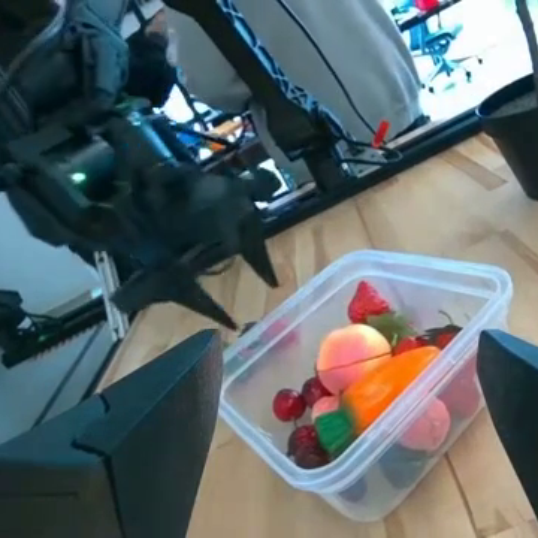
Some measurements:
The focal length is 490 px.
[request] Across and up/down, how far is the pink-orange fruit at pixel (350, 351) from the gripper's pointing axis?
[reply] right 0.9 centimetres and down 10.5 centimetres
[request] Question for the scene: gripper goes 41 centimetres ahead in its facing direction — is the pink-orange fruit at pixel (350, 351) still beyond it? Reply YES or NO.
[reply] NO
